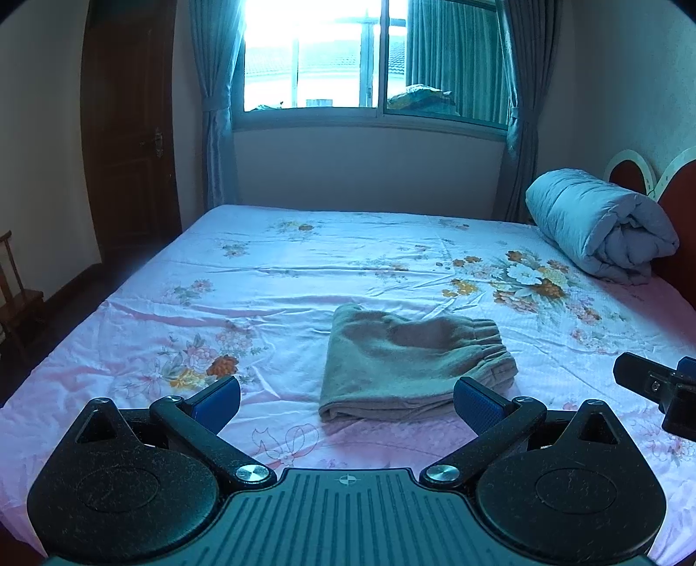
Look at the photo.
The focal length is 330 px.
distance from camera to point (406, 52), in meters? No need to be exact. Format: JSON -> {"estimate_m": 2.42}
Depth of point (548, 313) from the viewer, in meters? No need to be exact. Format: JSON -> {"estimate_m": 0.68}
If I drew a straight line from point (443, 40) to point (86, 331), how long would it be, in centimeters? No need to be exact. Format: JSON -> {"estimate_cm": 348}
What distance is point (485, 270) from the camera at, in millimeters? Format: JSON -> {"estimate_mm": 880}
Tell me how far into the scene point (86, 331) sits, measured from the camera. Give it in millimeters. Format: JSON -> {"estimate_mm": 562}
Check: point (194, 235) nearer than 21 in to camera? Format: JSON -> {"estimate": false}
